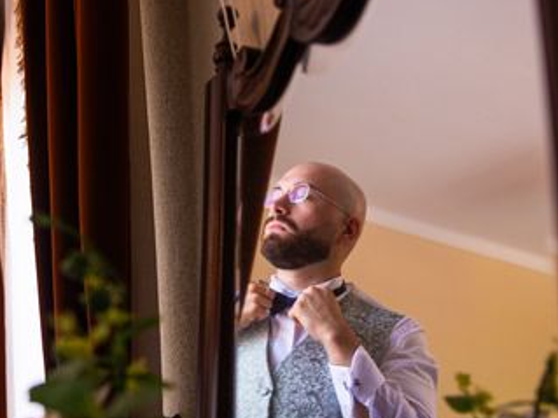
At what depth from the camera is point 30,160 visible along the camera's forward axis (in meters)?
1.65

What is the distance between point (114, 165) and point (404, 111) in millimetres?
689

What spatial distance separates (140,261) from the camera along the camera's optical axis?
1554 mm

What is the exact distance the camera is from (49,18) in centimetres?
156

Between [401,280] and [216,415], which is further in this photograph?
[216,415]

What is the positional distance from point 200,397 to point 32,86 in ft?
2.52

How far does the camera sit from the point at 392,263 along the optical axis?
74cm

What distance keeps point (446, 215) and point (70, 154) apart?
2.98 ft

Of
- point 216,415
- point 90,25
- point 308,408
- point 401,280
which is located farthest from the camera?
point 90,25

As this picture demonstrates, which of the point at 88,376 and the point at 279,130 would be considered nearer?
the point at 88,376

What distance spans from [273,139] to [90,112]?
17.9 inches

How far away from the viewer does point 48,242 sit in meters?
1.54

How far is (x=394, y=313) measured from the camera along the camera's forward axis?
0.74 metres

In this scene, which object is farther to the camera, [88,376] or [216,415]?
[216,415]

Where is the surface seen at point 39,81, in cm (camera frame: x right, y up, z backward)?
(-38, 20, -170)

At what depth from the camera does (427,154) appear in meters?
0.69

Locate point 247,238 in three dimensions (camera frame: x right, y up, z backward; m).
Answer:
(-0.03, -0.03, -1.00)

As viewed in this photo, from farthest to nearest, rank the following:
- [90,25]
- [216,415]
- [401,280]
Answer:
[90,25], [216,415], [401,280]

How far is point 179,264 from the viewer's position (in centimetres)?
146

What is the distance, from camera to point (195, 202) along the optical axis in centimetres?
148

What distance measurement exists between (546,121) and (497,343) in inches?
4.9

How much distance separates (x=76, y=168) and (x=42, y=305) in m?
0.22

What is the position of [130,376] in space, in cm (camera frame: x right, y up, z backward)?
(-9, -10, -64)
